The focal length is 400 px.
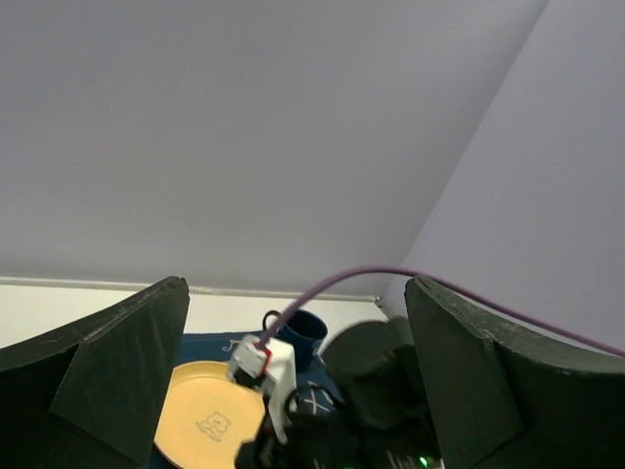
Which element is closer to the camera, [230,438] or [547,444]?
[547,444]

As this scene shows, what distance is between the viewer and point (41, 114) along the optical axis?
0.573m

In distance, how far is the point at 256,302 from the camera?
2.927ft

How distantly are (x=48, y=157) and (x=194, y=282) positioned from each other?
364mm

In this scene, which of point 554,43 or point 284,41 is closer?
point 284,41

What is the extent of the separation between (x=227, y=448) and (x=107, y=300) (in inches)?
13.76

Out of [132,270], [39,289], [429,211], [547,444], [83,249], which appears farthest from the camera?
[429,211]

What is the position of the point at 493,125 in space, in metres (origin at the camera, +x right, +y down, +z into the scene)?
(0.438, -0.264, 0.957)

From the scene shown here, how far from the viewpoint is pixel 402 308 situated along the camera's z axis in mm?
1121

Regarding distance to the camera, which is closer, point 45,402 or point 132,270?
point 45,402

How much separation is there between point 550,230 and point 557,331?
8.10 inches

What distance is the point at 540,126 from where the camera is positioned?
0.863m

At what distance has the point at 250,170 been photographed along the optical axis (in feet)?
2.539

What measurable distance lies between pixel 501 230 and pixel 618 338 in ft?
1.005

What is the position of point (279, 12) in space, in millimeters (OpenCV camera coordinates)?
(-54, -360, 645)

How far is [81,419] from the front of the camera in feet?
0.269

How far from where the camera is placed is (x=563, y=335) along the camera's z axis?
30.81 inches

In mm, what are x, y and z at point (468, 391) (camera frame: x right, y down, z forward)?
(37, 38, 94)

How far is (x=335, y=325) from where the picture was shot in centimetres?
94.0

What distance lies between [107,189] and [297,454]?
1.834ft

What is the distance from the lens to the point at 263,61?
676mm

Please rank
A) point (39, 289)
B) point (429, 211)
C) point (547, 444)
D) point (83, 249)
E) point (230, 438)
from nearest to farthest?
point (547, 444) < point (230, 438) < point (39, 289) < point (83, 249) < point (429, 211)

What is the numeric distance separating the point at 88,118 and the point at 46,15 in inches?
5.44
